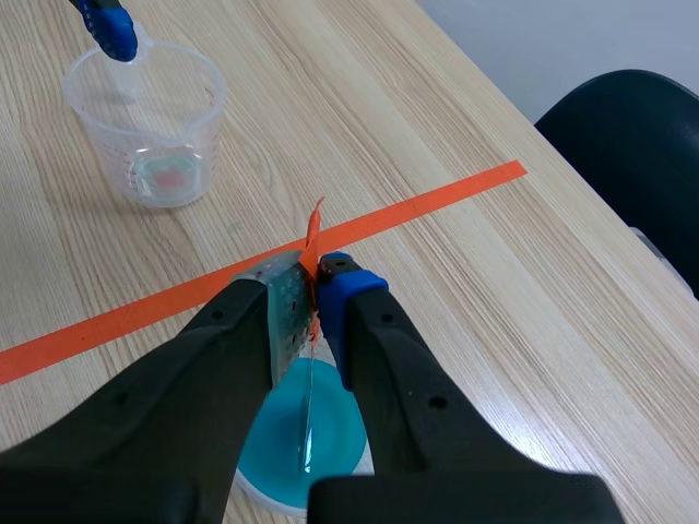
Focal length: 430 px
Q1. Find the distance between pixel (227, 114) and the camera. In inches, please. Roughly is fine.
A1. Around 15 inches.

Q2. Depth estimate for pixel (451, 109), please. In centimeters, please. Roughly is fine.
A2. About 47 centimeters from the camera.

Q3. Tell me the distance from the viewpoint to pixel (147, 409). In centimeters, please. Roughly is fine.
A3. It's roughly 6 centimeters from the lens.

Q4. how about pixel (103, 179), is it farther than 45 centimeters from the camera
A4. no

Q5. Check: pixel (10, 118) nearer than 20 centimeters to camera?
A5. no

